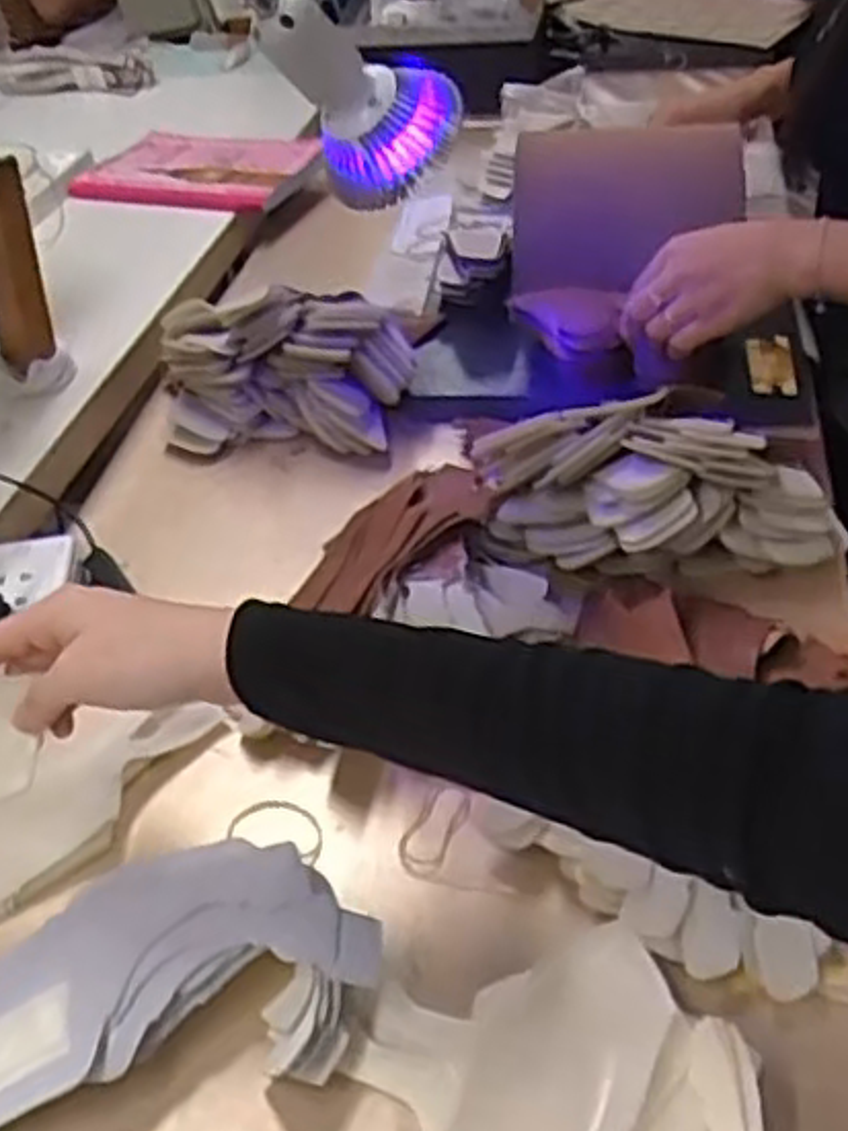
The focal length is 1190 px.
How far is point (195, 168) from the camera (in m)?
1.287
